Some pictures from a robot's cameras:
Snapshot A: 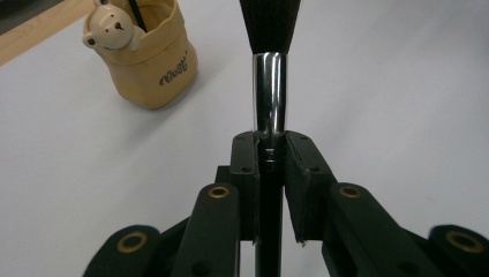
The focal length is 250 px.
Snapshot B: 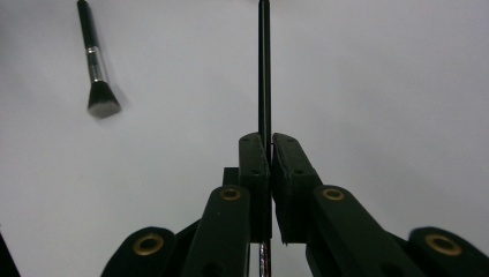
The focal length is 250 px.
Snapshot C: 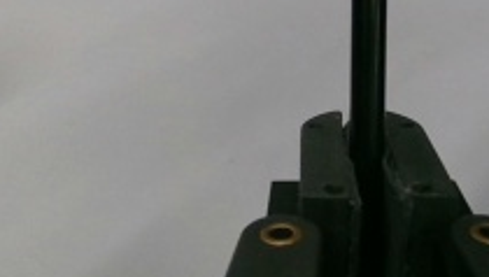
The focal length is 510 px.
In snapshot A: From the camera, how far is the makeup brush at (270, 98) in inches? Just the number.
3.3
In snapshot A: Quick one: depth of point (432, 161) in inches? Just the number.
8.1
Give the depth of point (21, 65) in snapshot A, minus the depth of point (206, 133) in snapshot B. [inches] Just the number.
3.4
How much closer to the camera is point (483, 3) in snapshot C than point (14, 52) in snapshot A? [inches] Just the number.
2.3
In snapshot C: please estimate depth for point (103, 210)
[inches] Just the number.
8.1
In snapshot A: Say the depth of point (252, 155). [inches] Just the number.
3.0
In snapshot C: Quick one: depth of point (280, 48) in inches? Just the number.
10.2
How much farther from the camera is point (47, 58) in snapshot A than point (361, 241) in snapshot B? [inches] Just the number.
9.5
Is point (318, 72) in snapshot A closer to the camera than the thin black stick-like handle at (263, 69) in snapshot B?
no
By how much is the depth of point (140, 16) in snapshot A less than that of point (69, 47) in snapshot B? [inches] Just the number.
1.3
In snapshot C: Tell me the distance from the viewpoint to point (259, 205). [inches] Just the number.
7.9
